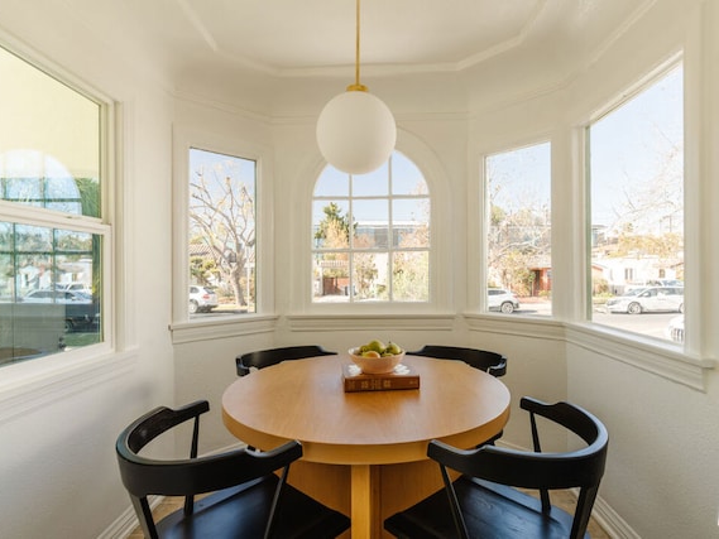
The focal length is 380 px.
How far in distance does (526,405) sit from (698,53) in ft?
4.69

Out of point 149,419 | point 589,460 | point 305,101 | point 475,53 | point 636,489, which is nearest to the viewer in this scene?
point 589,460

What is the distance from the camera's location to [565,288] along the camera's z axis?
7.43 ft

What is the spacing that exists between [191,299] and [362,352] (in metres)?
1.43

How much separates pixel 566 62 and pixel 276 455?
8.13ft

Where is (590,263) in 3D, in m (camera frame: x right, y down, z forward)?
(1.32, -0.04, 2.13)

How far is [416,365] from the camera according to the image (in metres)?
1.98

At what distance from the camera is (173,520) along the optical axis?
49.9 inches

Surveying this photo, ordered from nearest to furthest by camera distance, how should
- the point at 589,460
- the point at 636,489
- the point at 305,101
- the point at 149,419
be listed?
the point at 589,460 < the point at 149,419 < the point at 636,489 < the point at 305,101

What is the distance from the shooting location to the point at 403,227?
111 inches

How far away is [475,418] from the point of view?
125cm

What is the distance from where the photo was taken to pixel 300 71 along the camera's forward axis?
2516mm

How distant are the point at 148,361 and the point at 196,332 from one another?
0.34 metres

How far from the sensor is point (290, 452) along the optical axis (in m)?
1.07

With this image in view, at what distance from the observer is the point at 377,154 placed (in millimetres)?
1577

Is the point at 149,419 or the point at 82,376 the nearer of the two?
the point at 149,419

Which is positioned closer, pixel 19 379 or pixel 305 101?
pixel 19 379

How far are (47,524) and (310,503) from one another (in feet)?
3.48

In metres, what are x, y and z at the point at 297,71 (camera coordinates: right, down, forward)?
(-0.40, -1.29, 2.52)

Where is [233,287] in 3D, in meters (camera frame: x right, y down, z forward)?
(-0.88, 0.12, 2.71)

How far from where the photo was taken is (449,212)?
2.73m

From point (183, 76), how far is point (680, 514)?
327 centimetres
